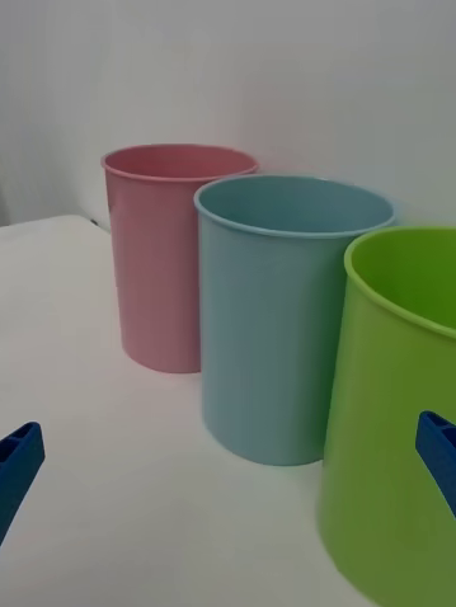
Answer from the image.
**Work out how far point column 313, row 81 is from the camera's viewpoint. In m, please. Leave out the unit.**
0.470

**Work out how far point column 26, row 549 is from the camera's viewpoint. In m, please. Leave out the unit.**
0.372

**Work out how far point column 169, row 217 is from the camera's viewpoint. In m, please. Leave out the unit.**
0.467

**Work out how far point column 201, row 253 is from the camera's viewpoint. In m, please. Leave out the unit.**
0.410

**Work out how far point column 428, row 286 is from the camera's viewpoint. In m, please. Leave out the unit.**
0.373

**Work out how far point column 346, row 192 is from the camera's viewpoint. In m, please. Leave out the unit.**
0.453

